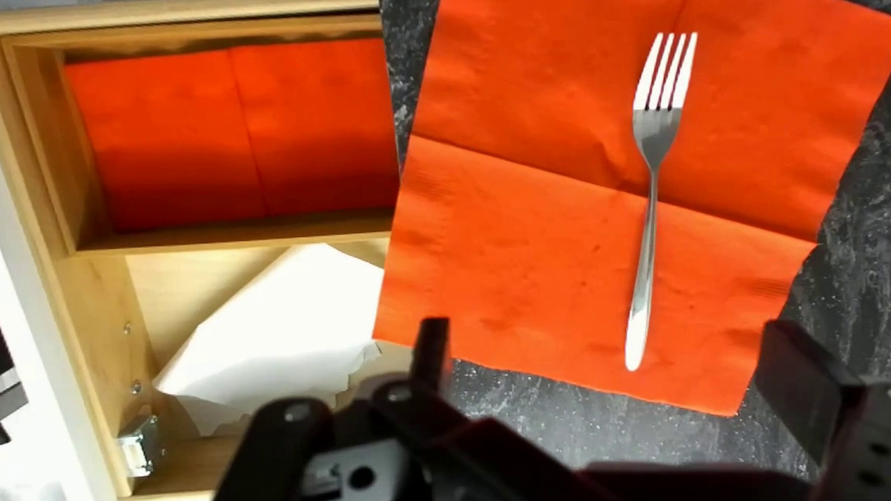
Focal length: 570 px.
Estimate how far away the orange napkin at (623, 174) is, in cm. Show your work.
Physical span: about 23.8 cm
Edges: (414, 131), (821, 216)
Apparent span = sqrt((821 - 414)^2 + (216 - 131)^2) = 416 px
Depth = focal length * physical span / apparent span = 570 * 23.8 / 416 = 32.6 cm
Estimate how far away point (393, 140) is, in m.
0.455
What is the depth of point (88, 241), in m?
0.437
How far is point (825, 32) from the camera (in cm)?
29.7
